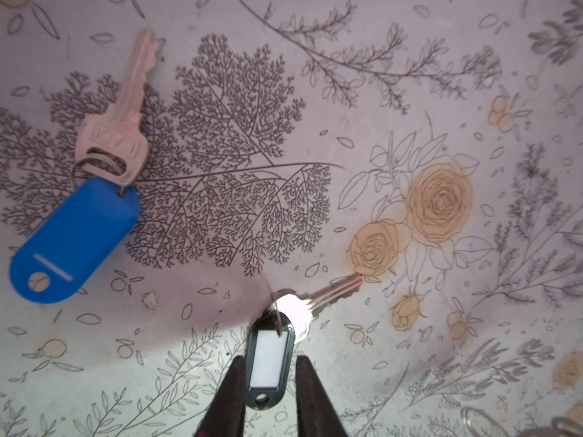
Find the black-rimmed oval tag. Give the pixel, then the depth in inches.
x=268, y=359, 4.5 inches
